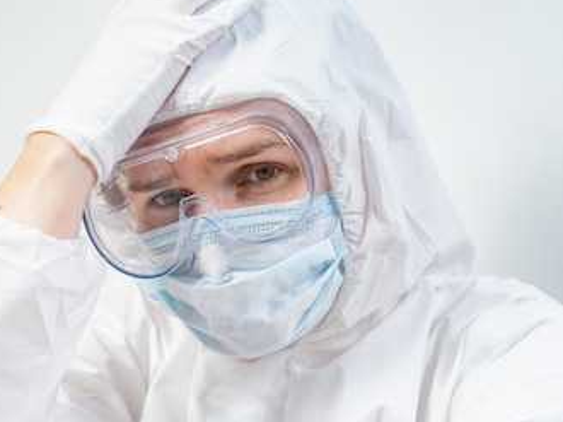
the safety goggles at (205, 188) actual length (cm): 17
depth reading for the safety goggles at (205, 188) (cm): 123
